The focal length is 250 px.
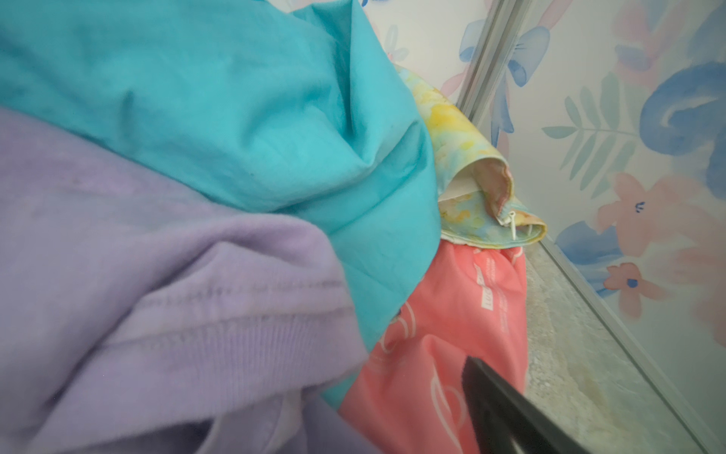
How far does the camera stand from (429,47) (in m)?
0.38

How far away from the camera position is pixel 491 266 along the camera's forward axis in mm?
162

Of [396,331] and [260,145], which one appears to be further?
[396,331]

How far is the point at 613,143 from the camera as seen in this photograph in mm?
250

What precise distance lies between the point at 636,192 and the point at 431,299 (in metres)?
0.25

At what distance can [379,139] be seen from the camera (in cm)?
11.0

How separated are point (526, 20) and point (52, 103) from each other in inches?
18.65

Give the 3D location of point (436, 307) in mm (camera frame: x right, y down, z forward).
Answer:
(53, 43, 146)

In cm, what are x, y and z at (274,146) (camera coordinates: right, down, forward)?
(-2.5, -2.7, 9.1)

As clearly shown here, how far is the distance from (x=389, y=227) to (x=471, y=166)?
0.247 ft

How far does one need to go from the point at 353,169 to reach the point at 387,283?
0.209 ft

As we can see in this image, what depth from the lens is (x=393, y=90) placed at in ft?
0.43

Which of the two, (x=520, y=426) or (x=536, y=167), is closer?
(x=520, y=426)

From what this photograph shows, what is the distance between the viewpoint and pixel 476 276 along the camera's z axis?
15.1cm

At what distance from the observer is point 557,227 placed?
31.0 centimetres

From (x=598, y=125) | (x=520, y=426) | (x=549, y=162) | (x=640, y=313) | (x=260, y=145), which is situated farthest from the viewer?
(x=549, y=162)

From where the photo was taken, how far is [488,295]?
0.13 metres

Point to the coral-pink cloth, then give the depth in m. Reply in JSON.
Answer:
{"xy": [452, 314], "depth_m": 0.139}
